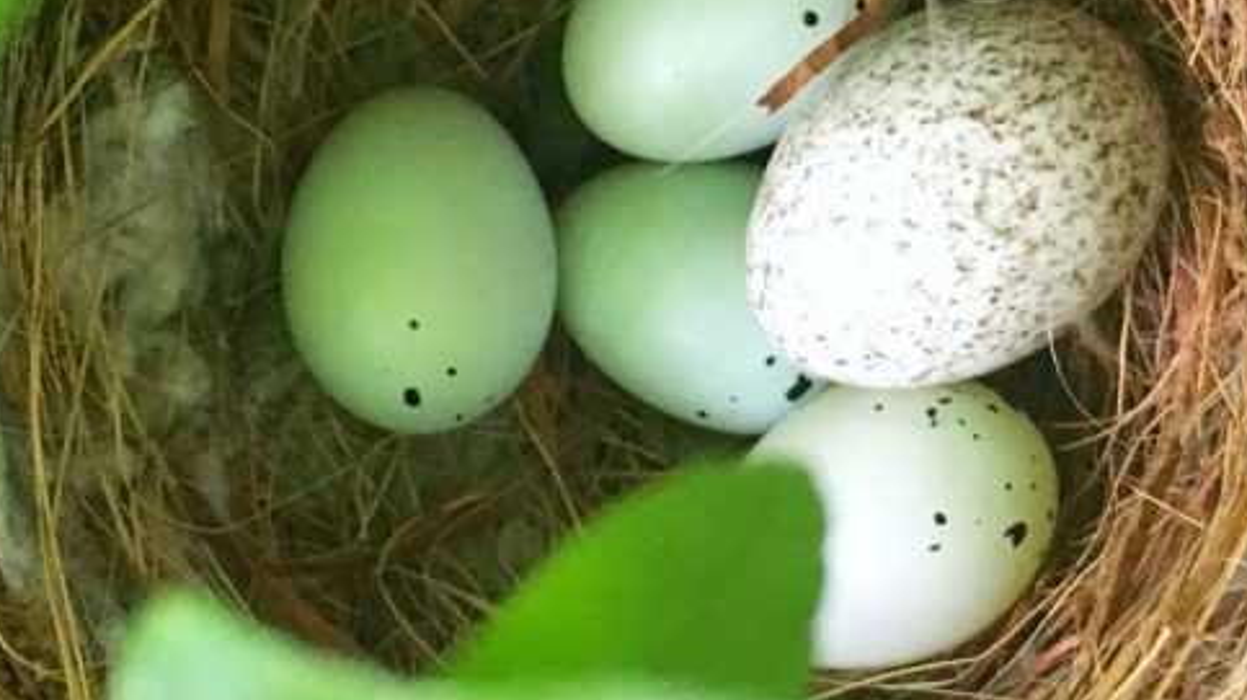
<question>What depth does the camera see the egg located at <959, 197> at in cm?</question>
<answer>14.5 cm</answer>
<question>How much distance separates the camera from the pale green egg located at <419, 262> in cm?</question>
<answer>15.8 cm</answer>
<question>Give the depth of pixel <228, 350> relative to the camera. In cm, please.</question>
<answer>16.9 cm</answer>
